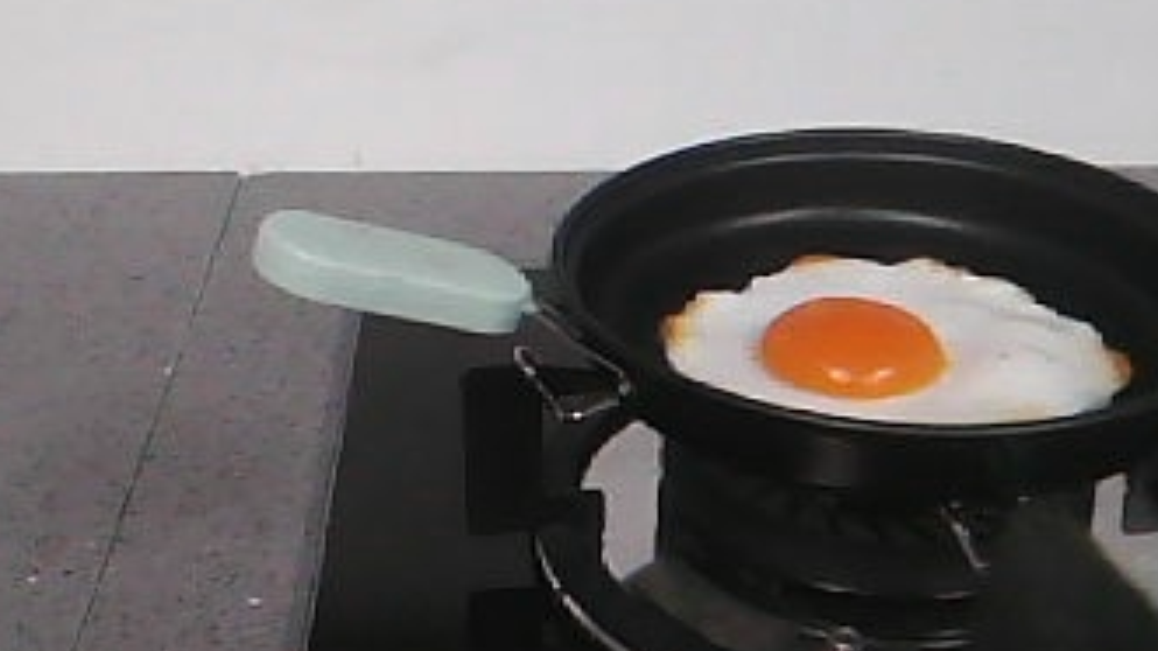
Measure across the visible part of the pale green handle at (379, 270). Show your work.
Physical size: about 6.4 cm
Edge pixels: (258, 246), (532, 301)
Size in the image = sqrt((532 - 258)^2 + (301 - 246)^2) = 279 px
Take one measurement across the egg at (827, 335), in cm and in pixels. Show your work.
Physical size: about 11.0 cm
Edge pixels: (662, 325), (1120, 354)
Size in the image = sqrt((1120 - 662)^2 + (354 - 325)^2) = 459 px
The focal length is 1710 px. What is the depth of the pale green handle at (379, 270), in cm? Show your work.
Depth = focal length * physical size / size in the image = 1710 * 6.4 / 279 = 39.2 cm
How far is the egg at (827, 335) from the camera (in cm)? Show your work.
Depth = focal length * physical size / size in the image = 1710 * 11.0 / 459 = 41.0 cm
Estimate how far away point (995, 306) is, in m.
0.437
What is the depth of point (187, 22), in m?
0.699
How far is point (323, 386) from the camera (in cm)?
56.4
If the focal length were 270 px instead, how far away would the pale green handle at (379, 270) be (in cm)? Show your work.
Depth = focal length * physical size / size in the image = 270 * 6.4 / 279 = 6.2 cm
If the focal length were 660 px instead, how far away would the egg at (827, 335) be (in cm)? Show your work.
Depth = focal length * physical size / size in the image = 660 * 11.0 / 459 = 15.8 cm
